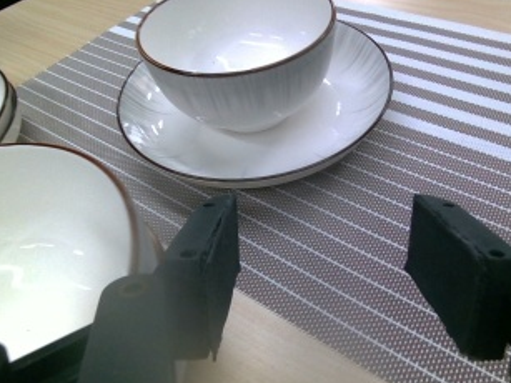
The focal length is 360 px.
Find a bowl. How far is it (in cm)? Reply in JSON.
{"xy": [235, 52], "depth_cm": 24.6}
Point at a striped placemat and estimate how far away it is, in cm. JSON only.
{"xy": [506, 135], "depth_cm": 23.4}
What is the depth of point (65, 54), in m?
0.34
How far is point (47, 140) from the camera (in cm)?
26.8
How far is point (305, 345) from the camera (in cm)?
16.5
